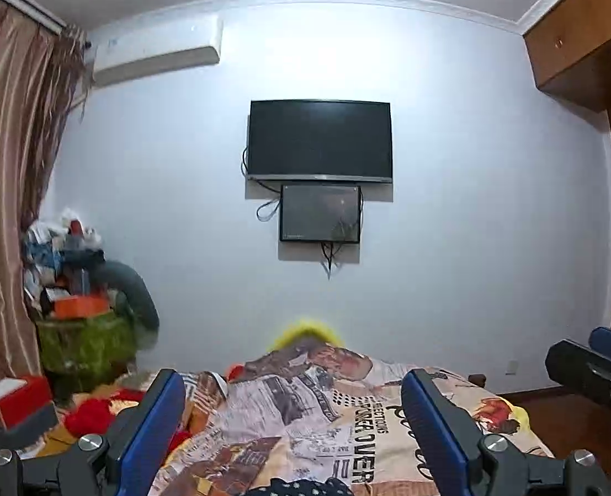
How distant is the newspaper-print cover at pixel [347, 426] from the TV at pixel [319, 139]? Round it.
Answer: ~1.4 meters
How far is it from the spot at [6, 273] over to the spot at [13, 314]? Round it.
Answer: ~0.2 meters
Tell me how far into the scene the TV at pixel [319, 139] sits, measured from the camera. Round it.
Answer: ~1.7 meters
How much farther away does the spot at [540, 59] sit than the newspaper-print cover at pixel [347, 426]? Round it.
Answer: ~0.9 meters
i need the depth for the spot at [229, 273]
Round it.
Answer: ~1.8 meters
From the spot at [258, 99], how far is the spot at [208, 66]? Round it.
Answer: ~0.4 meters
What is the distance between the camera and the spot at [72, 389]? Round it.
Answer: ~1.4 meters
